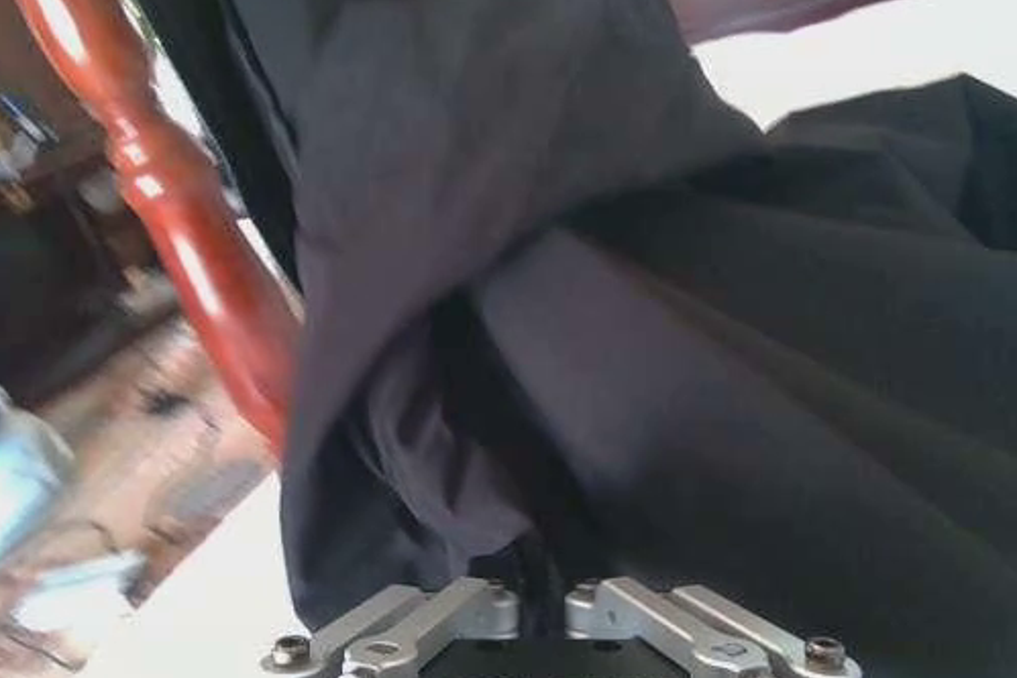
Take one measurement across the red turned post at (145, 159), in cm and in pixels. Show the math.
Actual size ≈ 7.2 cm
Endpoints: (116, 176), (189, 136)
Apparent size = √((189 - 116)² + (176 - 136)²) = 83 px
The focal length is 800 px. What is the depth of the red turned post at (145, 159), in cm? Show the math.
Distance from the camera = focal length · actual size / apparent size = 800 · 7.2 / 83 = 69.4 cm
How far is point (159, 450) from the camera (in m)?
2.29
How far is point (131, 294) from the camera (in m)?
3.49
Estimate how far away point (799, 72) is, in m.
1.17
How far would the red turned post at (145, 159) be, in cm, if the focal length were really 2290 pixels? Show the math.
Distance from the camera = focal length · actual size / apparent size = 2290 · 7.2 / 83 = 198.7 cm
